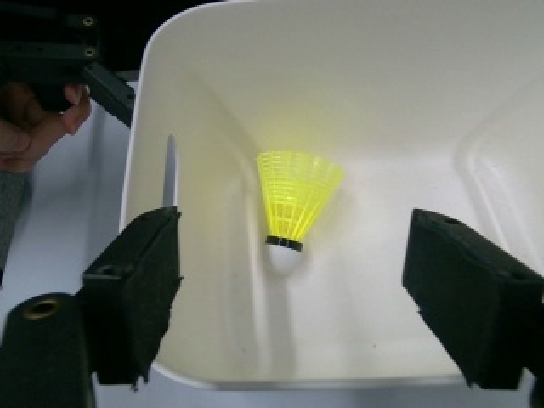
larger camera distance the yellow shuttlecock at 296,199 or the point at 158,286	The yellow shuttlecock at 296,199.
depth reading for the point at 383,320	10.0 inches.
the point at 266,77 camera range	9.4 inches.
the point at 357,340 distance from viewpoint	9.7 inches.
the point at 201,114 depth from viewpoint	9.4 inches.
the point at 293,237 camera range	10.0 inches.
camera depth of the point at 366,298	10.3 inches.
